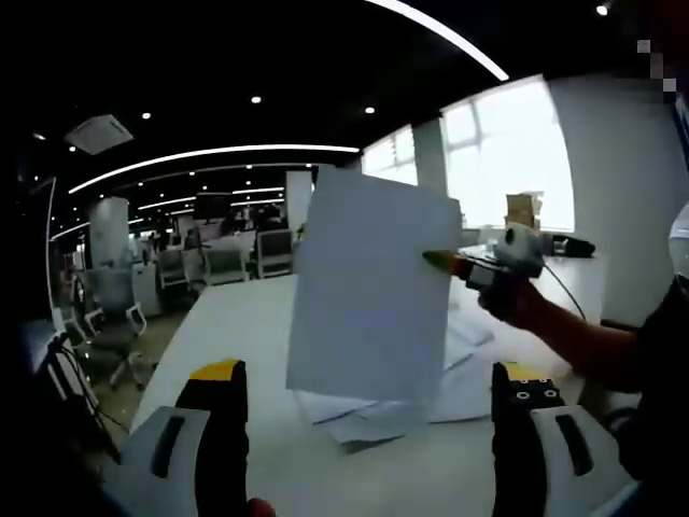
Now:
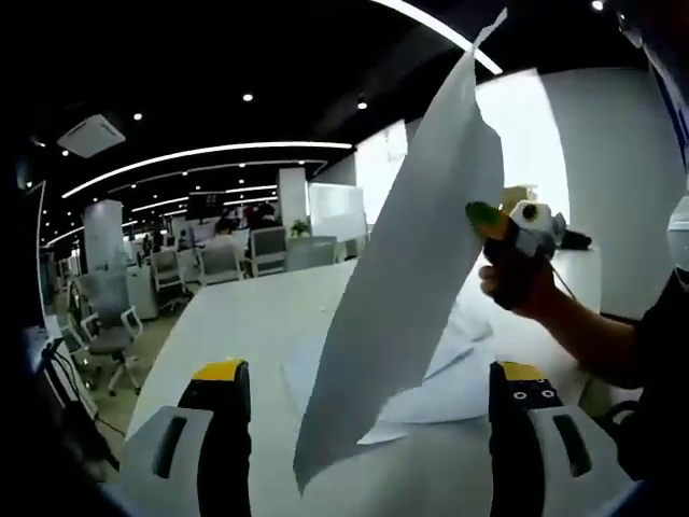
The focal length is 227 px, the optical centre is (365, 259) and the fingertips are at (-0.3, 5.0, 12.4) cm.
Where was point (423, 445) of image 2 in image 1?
[425, 443]
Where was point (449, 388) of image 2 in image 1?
[452, 389]
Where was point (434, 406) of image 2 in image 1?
[437, 406]
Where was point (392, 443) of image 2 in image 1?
[394, 441]
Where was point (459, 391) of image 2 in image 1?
[461, 392]
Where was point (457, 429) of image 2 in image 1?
[458, 428]
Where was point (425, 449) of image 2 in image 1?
[427, 447]
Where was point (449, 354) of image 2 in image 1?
[451, 358]
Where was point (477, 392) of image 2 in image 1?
[479, 393]
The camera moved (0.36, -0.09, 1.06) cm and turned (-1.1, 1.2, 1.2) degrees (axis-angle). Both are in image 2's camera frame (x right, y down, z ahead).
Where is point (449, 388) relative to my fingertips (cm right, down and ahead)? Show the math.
In image 1: (452, 389)
Lens distortion: too large to triangulate
Depth by eye ≈ 25.7 cm
Right of the camera ≈ 11.5 cm
Down from the camera ≈ 17.5 cm
Offset = (right, down, depth) - fingertips = (11.5, 17.5, 25.7) - (-0.3, 5.0, 12.4) = (11.8, 12.5, 13.3) cm
Would closing now pinch that exact spot? no
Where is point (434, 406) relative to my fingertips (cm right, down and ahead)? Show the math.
In image 1: (437, 406)
Lens distortion: too large to triangulate
Depth by eye ≈ 22.8 cm
Right of the camera ≈ 8.6 cm
Down from the camera ≈ 18.2 cm
Offset = (right, down, depth) - fingertips = (8.6, 18.2, 22.8) - (-0.3, 5.0, 12.4) = (8.9, 13.2, 10.4) cm
Would closing now pinch that exact spot? no
